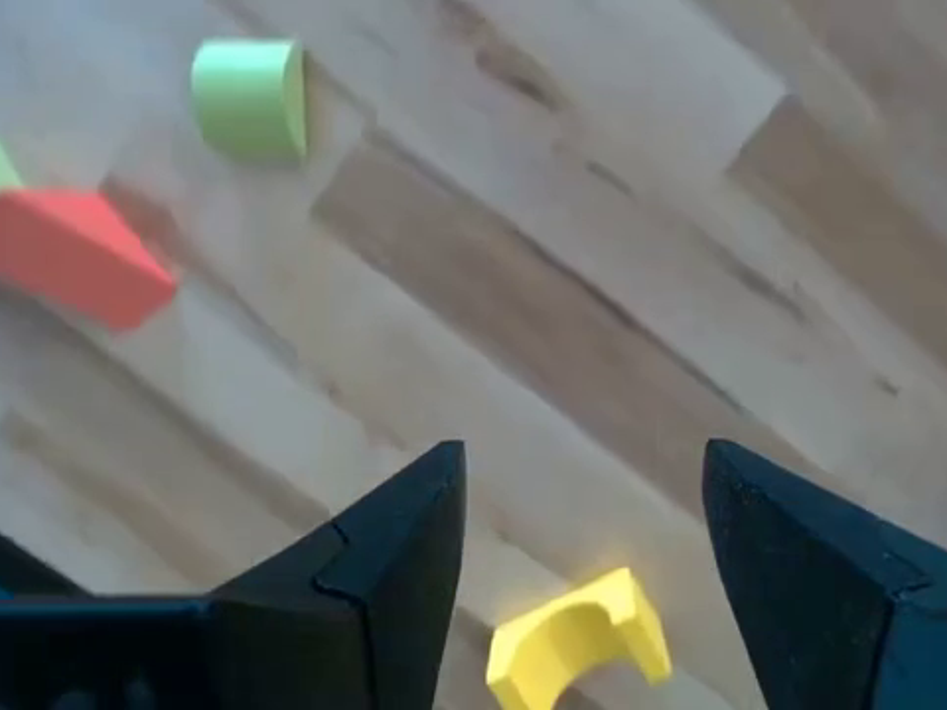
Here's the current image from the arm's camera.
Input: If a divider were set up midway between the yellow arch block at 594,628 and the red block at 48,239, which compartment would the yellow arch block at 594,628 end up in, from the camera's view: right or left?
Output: right
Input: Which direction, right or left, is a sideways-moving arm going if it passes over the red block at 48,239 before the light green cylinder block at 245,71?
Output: right
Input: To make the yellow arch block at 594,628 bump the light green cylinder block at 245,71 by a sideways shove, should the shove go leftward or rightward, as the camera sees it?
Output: leftward
